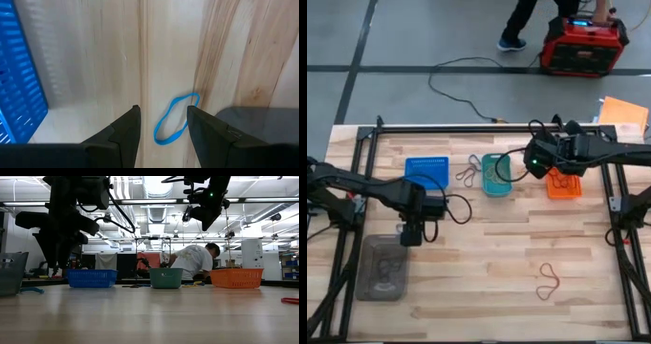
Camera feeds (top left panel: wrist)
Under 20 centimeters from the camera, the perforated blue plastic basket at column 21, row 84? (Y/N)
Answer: Y
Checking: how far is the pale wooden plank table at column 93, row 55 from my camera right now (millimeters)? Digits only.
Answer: 151
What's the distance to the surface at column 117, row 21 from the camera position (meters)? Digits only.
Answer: 0.138
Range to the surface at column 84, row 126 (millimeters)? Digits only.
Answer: 185
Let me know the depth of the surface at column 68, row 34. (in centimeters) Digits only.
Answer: 14.4
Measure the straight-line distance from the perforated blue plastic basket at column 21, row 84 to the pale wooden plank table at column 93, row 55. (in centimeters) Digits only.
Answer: 6.8
